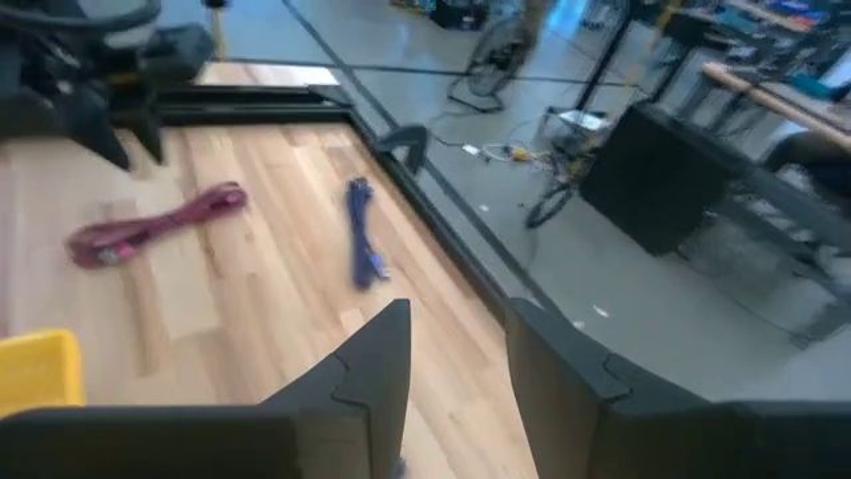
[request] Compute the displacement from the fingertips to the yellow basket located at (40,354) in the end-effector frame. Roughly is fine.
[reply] 23 cm left / 9 cm down / 11 cm forward
